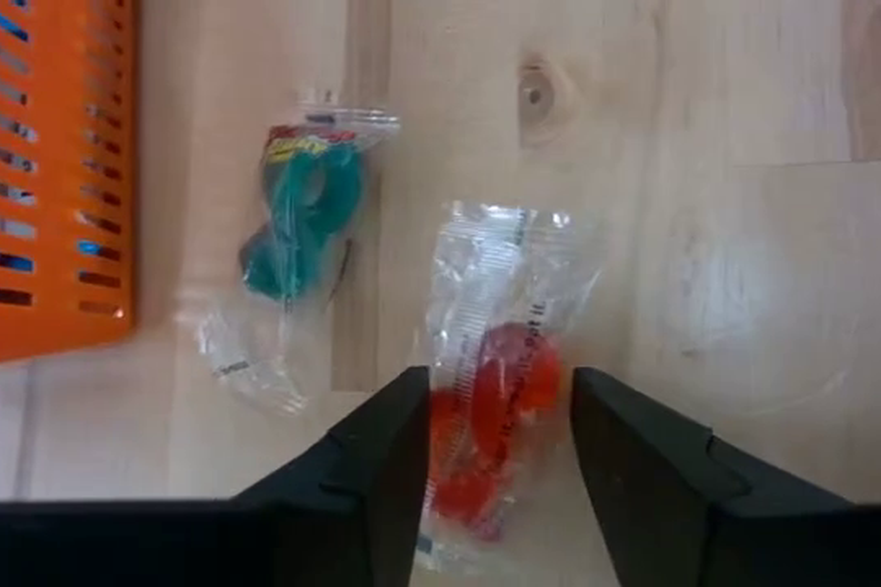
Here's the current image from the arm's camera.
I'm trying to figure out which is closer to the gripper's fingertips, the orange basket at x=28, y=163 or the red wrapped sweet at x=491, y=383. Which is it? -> red wrapped sweet
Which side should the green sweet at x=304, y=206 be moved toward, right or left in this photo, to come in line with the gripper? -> right
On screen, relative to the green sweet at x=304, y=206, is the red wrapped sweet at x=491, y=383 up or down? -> down
